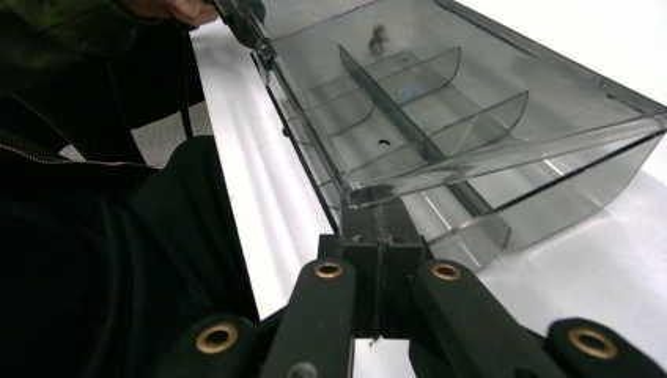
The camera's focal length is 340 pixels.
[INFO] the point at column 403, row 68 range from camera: 10 in
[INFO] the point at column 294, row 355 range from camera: 2 in
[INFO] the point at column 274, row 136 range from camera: 9 in
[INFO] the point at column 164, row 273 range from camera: 11 in
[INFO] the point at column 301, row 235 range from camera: 7 in
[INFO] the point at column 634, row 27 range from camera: 9 in
